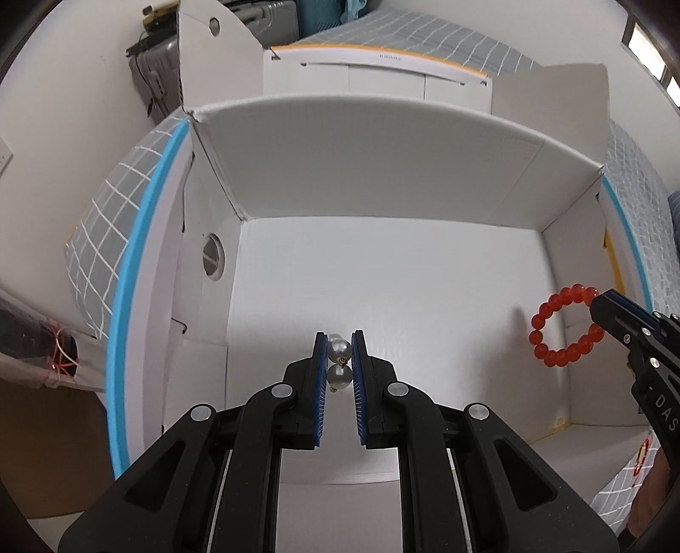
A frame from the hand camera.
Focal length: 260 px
When you look at this picture and think about how far things are from the camera, which would you say is nearer, the surface at x=487, y=309 or the surface at x=194, y=314? Answer: The surface at x=194, y=314
Could you estimate how far the surface at x=409, y=280 is from the camera? Answer: 0.209 metres
I'm trying to tell which is farther from the camera, the surface at x=368, y=172 or the surface at x=515, y=263. Answer: The surface at x=515, y=263
